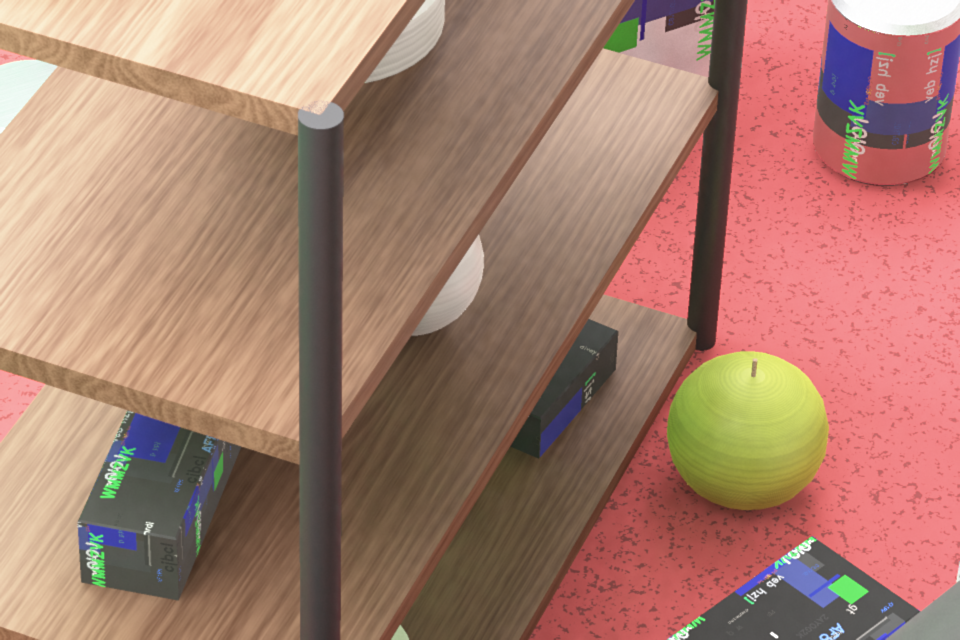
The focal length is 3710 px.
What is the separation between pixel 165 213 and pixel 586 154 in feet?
1.117

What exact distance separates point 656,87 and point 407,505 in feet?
1.048

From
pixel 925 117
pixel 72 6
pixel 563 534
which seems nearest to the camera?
pixel 72 6

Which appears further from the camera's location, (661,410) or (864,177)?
(864,177)

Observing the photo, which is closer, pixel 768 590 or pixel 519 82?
pixel 519 82

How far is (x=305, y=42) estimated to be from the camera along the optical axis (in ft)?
4.298

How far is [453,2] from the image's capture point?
1596mm

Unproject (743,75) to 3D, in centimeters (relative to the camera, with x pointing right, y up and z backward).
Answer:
(14.9, 13.9, -210.2)

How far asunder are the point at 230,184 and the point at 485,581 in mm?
347

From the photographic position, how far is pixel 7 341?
142.3 centimetres

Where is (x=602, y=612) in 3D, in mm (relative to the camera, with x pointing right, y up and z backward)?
(59, -140, -1780)

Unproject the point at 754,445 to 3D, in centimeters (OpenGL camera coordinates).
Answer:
(13.2, -6.0, -178.6)

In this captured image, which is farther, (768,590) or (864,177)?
(864,177)

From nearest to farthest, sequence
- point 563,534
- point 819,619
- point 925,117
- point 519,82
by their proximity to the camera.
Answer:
point 519,82 < point 819,619 < point 563,534 < point 925,117

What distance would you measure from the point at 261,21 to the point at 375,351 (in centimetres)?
16.3

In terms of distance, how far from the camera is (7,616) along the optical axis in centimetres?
153.1

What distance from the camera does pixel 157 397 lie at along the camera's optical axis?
140.2 centimetres

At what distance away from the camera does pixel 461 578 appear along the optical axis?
177.7 centimetres

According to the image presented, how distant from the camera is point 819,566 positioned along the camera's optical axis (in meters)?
1.704

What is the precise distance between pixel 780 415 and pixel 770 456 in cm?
2.0

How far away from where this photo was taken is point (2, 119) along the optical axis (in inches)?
73.07

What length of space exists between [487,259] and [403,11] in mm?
391

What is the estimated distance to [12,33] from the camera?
1.315 metres
